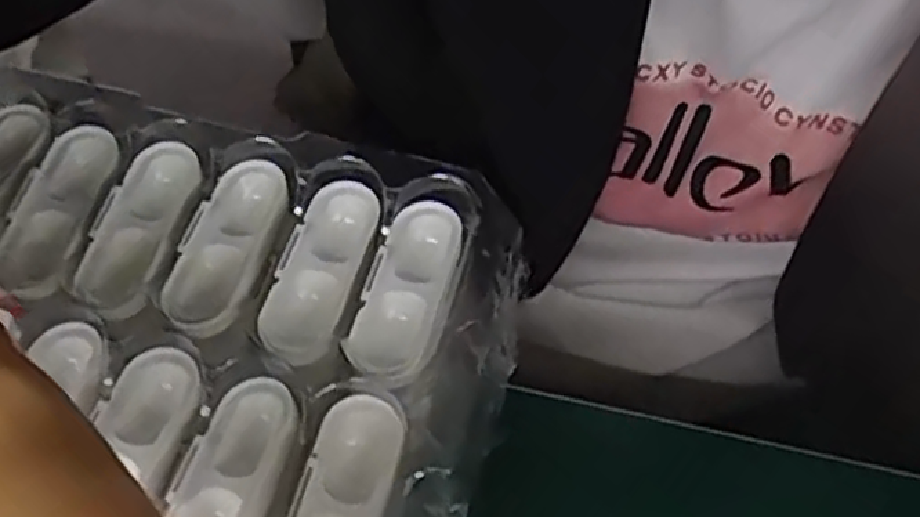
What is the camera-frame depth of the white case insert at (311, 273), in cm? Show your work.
Edges: (355, 181), (282, 359)
Real span across the line of sight: about 6.3 cm
Span in the image = sqrt((355 - 282)^2 + (359 - 181)^2) = 192 px
Focal length: about 890 px
Distance = focal length * real span / span in the image = 890 * 6.3 / 192 = 29.2 cm
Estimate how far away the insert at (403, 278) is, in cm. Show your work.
Edges: (445, 204), (376, 375)
Real span across the line of sight: about 5.9 cm
Span in the image = sqrt((445 - 376)^2 + (375 - 204)^2) = 184 px
Distance = focal length * real span / span in the image = 890 * 5.9 / 184 = 28.5 cm
